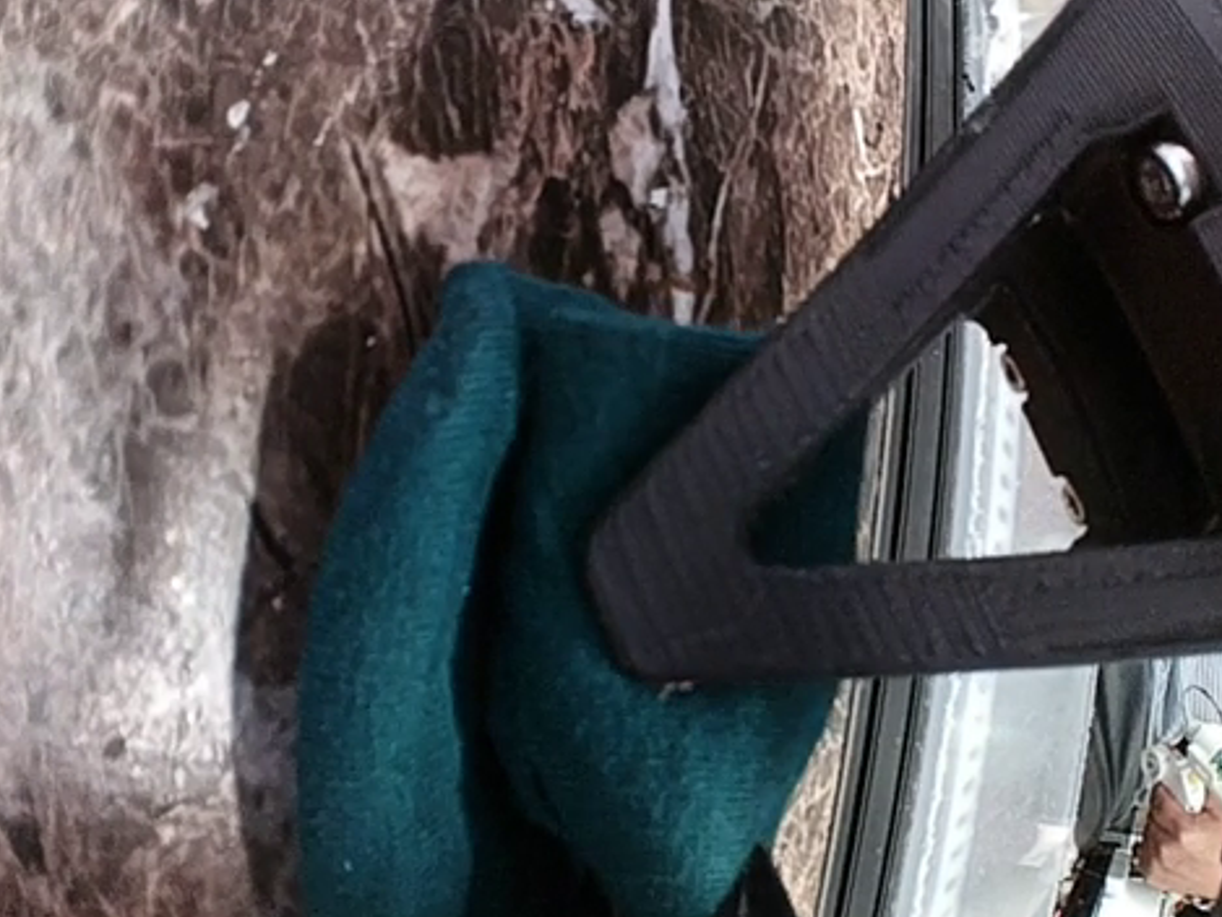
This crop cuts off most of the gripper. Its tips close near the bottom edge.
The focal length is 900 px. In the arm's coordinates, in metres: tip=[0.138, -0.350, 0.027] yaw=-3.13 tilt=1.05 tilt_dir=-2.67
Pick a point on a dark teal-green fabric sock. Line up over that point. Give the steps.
Dark teal-green fabric sock: pixel (483, 759)
Where the gripper would land: (570, 844)
Error right in the picture ≈ -0.018 m
Error up in the picture ≈ 0.019 m
Picture right, in the arm's axes = (cos(yaw), sin(yaw)) = (cos(-3.13), sin(-3.13)) = (-1.000, -0.012)
Picture up, in the arm's axes = (-sin(yaw), cos(yaw)) = (0.012, -1.000)
Move = error right · picture right + error up · picture up = -0.018 · (-1.000, -0.012) + 0.019 · (0.012, -1.000) = (0.018, -0.019) m
Goal = tip + move = (0.138, -0.350) + (0.018, -0.019) = (0.156, -0.369) m
Distance to move = √(0.018² + (-0.019)²) = 0.026 m
Already lined up (within 0.02 m)? 0.026 ≥ 0.02, so no
